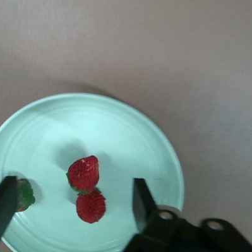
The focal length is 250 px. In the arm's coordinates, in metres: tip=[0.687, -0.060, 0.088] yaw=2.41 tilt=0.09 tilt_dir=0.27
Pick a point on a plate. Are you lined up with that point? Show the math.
Plate: at (44, 132)
Where the gripper would land: (84, 150)
Error right in the image ≈ -0.040 m
Error up in the image ≈ 0.019 m
Image right, in the arm's axes = (cos(yaw), sin(yaw)) = (cos(2.41), sin(2.41)) = (-0.744, 0.668)
Image up, in the arm's axes = (-sin(yaw), cos(yaw)) = (-0.668, -0.744)
Move = error right × image right + error up × image up = -0.040 × (-0.744, 0.668) + 0.019 × (-0.668, -0.744) = (0.017, -0.041) m
Goal = tip + move = (0.687, -0.060) + (0.017, -0.041) = (0.704, -0.101) m
Distance to move = √(0.017² + (-0.041)²) = 0.044 m
Lined up (within 0.02 m)? 0.044 ≥ 0.02, so no
